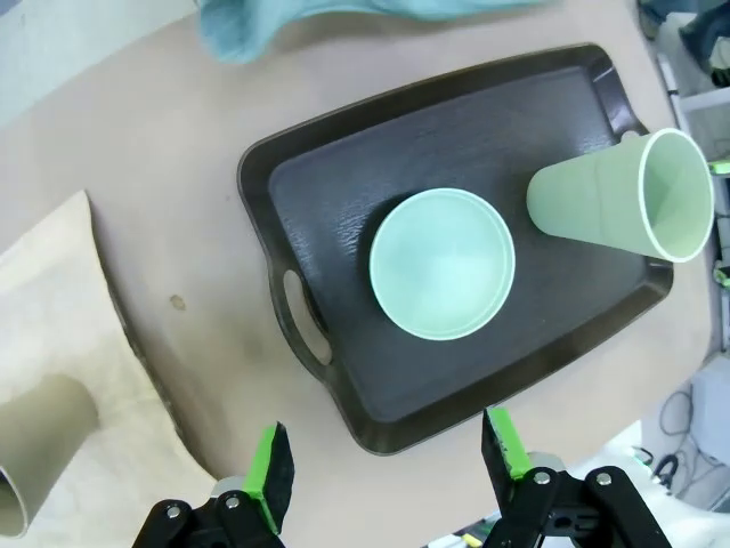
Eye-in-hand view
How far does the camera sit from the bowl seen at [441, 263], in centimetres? around 33.0 centimetres
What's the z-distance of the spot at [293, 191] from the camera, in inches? around 12.5 inches
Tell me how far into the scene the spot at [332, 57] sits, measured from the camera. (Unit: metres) around 0.320 metres
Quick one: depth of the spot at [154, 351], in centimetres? around 32.1 centimetres
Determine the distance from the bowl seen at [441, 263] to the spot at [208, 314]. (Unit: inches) around 7.8 inches
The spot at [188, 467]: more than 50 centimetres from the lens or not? no
